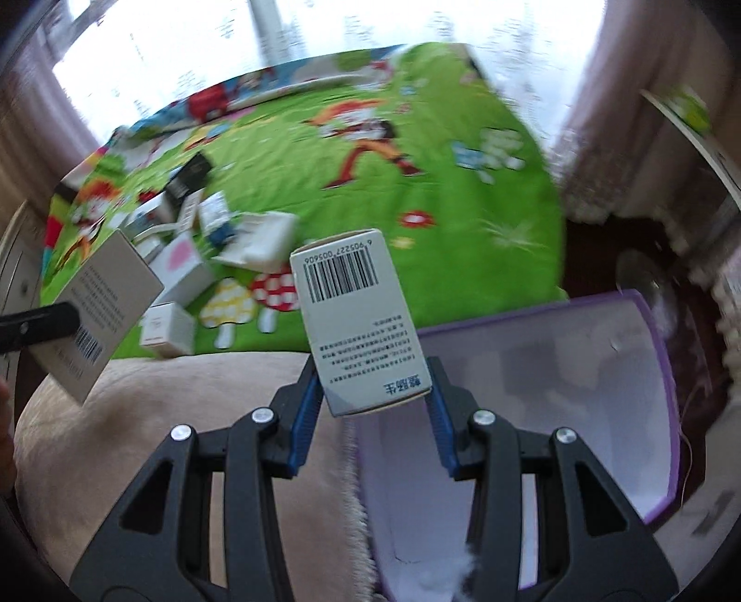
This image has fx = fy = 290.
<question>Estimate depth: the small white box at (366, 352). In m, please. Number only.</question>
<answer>0.100</answer>
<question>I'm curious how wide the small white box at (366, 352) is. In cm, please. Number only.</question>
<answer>3.8</answer>
